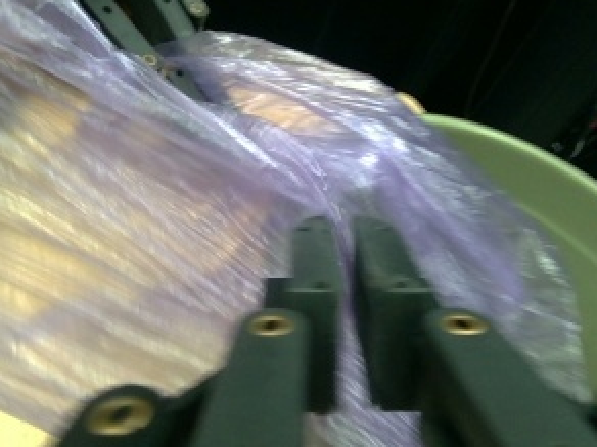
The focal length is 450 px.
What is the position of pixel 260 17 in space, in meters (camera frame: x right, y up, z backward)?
(-0.121, 0.663, -1.416)

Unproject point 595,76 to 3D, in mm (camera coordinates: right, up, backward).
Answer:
(906, 449, -1332)

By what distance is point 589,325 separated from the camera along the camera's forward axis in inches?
9.62

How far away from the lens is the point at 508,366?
5.9 centimetres

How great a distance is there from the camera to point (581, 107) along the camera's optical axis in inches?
55.00

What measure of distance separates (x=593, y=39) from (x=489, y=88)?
1.040 ft

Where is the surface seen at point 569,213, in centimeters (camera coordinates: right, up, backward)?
(14.7, 0.6, -23.9)

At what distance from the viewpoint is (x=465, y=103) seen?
5.135 ft

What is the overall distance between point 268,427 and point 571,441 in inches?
1.27

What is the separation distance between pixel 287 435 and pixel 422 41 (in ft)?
5.51

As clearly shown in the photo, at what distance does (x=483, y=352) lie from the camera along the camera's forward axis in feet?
0.20

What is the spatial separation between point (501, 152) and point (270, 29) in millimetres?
1382

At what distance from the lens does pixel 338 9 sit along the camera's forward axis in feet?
4.78

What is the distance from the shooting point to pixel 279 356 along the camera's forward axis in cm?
6.2

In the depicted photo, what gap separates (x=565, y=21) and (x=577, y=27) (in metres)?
0.04

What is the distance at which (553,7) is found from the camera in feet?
4.29

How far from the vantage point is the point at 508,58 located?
143.1 cm

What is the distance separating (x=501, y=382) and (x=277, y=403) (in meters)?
0.03
